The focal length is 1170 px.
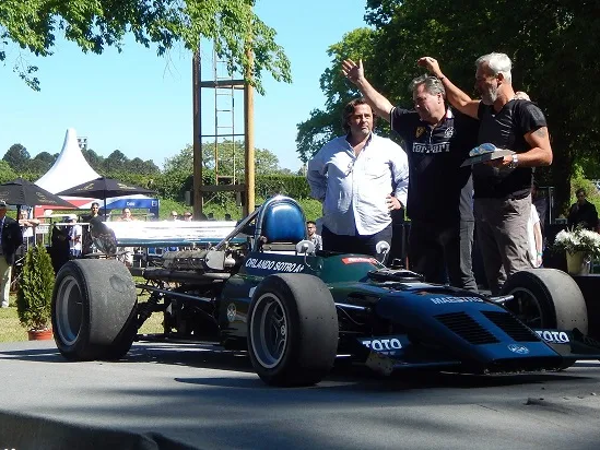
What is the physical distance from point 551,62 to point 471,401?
1010 inches

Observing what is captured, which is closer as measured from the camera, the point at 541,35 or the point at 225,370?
the point at 225,370

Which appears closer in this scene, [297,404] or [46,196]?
[297,404]

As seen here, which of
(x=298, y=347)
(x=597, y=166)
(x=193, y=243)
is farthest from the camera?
(x=597, y=166)

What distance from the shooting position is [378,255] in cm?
758

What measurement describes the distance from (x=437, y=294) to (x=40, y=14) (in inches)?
537

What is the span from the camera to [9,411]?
5197mm

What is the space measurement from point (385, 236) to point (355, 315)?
60.1 inches

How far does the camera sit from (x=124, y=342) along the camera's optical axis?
7.72 meters

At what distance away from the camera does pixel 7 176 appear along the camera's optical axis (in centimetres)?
5945

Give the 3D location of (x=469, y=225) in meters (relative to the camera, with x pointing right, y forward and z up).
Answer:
(1.10, 7.56, 0.00)

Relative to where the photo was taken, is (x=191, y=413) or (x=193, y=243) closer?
(x=191, y=413)

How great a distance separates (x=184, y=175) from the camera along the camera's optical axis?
6339 cm

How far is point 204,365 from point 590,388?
277 cm

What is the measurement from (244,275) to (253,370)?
2.13 ft

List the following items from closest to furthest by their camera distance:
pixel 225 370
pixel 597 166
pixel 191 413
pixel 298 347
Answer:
pixel 191 413 → pixel 298 347 → pixel 225 370 → pixel 597 166

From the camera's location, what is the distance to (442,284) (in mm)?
7269

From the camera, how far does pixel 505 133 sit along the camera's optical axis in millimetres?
7151

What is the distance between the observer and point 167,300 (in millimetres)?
8360

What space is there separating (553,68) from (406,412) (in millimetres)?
26156

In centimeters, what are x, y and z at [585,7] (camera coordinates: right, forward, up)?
(721, 2959, 551)

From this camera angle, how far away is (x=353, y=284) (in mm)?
6729

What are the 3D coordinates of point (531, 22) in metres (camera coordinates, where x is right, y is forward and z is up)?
(6.24, 31.52, 5.46)
